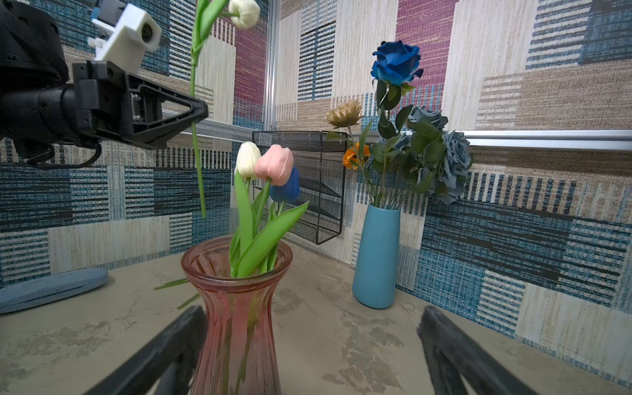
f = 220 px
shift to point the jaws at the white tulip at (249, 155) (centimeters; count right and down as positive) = -6.9, -1.1
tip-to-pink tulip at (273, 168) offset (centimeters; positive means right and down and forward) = -3.7, -0.9, +15.0
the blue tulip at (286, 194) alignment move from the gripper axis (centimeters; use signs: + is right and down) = -2.7, +2.6
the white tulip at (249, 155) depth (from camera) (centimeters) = 25.2
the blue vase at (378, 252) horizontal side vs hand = right
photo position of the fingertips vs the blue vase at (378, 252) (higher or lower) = lower
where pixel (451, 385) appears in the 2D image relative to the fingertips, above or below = below
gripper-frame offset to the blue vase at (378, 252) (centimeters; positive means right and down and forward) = +15.0, +24.0, +31.9
